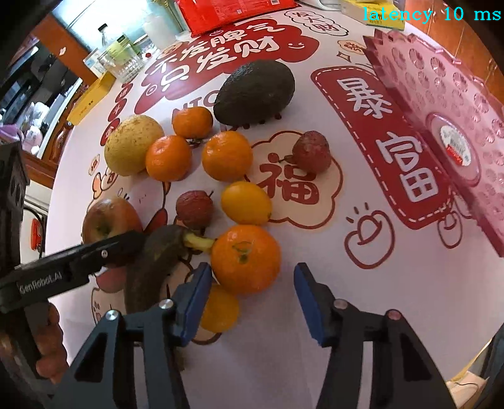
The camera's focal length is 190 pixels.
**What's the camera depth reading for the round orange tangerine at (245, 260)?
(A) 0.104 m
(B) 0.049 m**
(A) 0.104 m

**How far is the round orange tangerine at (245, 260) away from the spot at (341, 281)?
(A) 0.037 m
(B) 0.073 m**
(B) 0.073 m

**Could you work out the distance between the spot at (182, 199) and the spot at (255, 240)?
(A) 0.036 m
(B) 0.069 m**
(B) 0.069 m

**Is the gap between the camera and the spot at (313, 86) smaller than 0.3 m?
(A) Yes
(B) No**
(A) Yes

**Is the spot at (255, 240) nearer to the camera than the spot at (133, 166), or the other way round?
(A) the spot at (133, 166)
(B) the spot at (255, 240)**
(B) the spot at (255, 240)

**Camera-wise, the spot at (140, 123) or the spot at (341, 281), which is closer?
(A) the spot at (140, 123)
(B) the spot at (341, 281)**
(B) the spot at (341, 281)

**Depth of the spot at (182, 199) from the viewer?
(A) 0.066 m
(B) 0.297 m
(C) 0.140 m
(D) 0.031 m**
(C) 0.140 m

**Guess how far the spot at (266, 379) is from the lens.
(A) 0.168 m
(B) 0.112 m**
(B) 0.112 m

